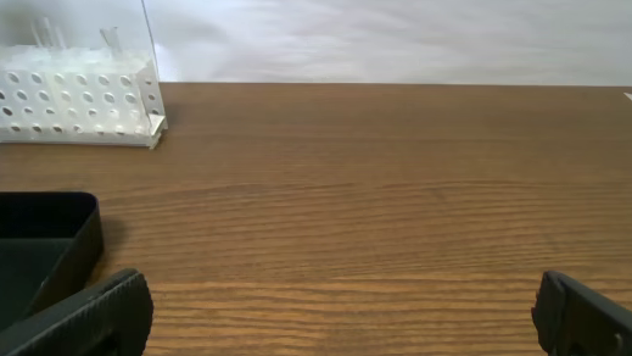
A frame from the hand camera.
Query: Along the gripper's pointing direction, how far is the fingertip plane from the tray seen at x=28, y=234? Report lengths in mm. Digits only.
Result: 159
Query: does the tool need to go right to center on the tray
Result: no
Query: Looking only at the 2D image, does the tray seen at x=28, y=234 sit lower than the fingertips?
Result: no
